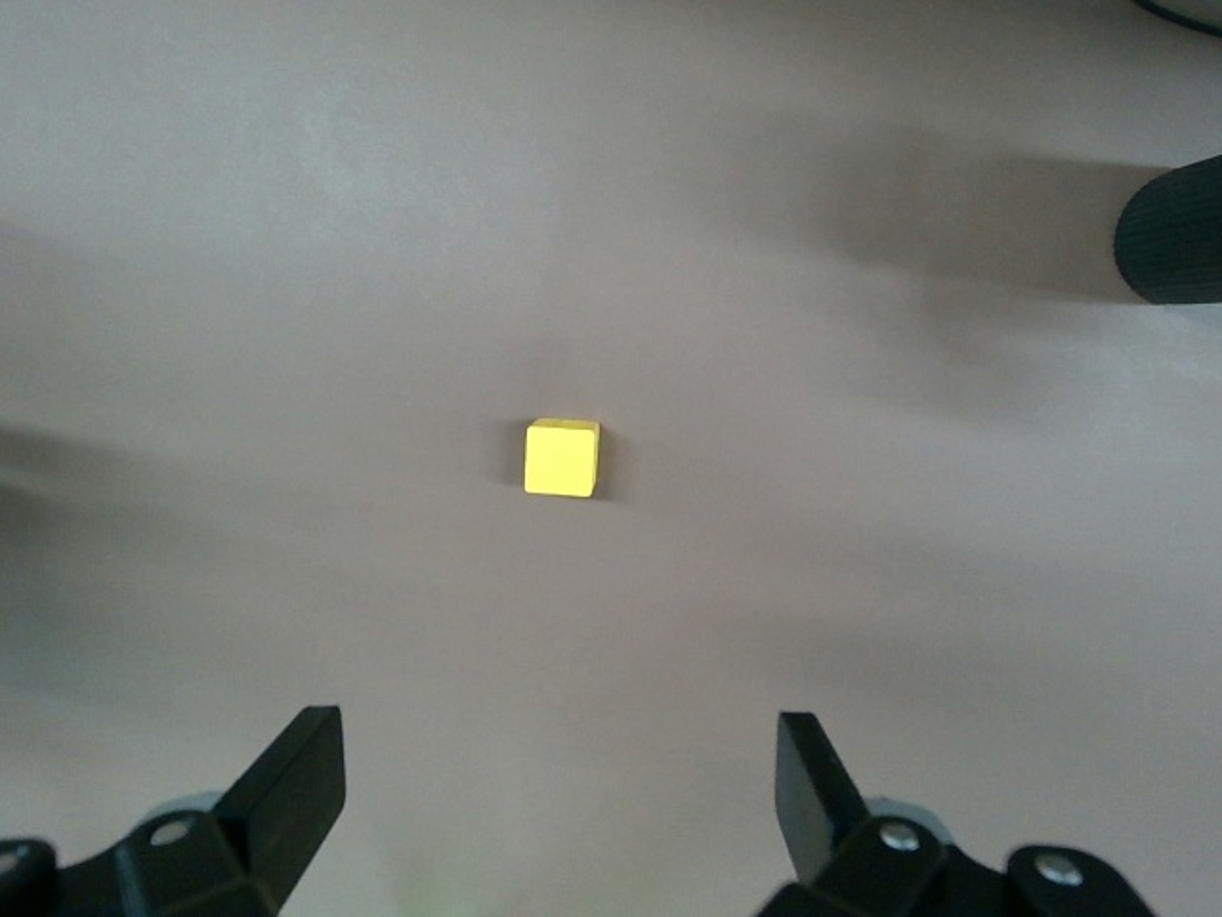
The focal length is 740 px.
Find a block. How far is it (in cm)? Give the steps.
Position in the image: (562, 447)
Edges: (558, 495), (564, 419)
Apparent size = √((564 − 558)² + (495 − 419)²) = 76 px
Physical size ≈ 5.6 cm
Distance from the camera = focal length × physical size / apparent size = 740 × 5.6 / 76 = 54.5 cm
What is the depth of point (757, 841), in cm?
64.7
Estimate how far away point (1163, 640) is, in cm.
59.4
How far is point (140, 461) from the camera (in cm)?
60.8
